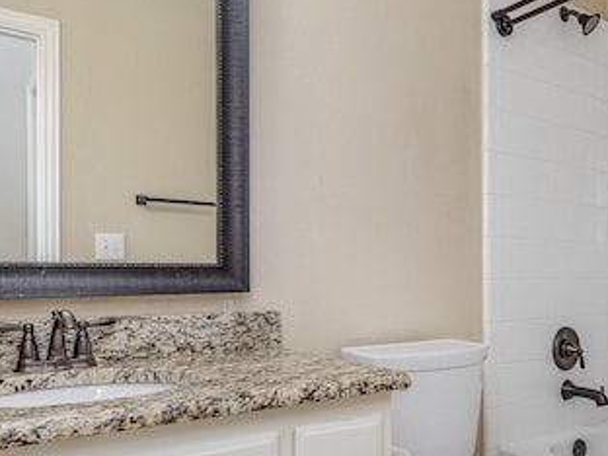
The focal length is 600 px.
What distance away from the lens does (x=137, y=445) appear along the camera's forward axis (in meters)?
0.87

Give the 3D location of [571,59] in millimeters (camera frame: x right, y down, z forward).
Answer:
(1052, -654, 2339)

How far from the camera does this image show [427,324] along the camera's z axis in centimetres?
188

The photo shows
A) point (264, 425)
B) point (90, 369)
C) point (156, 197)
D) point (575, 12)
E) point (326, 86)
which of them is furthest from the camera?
point (575, 12)

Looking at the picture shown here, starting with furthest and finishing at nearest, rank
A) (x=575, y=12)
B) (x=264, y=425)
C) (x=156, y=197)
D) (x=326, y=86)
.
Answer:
1. (x=575, y=12)
2. (x=326, y=86)
3. (x=156, y=197)
4. (x=264, y=425)

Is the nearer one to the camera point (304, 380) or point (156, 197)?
point (304, 380)

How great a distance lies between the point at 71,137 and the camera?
1367 millimetres

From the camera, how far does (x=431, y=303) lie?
6.19ft

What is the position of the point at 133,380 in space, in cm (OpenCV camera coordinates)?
(-33, 30, 120)

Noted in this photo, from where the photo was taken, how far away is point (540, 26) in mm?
2242

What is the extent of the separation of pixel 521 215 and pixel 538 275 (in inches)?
9.4

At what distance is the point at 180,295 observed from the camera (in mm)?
1456

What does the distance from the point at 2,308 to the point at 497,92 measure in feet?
5.40

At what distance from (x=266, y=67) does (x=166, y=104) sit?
11.9 inches

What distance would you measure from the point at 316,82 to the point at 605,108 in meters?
1.41

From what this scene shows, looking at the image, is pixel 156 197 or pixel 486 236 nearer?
pixel 156 197

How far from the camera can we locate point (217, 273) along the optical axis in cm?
149

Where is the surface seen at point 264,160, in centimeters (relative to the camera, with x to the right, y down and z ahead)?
(-10, -17, 161)

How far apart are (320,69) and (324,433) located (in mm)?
1065

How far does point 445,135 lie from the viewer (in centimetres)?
196

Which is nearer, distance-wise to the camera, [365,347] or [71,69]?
[71,69]

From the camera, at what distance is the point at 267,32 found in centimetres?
165

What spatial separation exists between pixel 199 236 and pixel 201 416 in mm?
646
